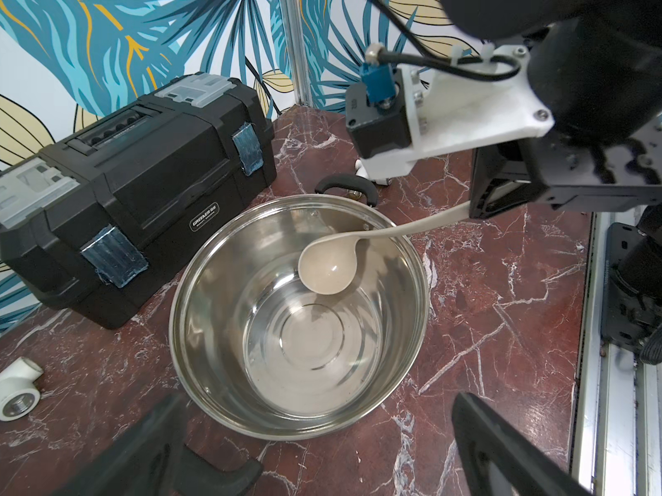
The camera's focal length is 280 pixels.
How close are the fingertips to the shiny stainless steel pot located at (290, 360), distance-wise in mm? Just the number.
280
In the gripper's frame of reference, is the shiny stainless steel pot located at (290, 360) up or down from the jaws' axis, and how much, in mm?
197 down
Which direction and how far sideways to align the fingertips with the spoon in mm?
14 right
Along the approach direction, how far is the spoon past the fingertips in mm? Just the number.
273
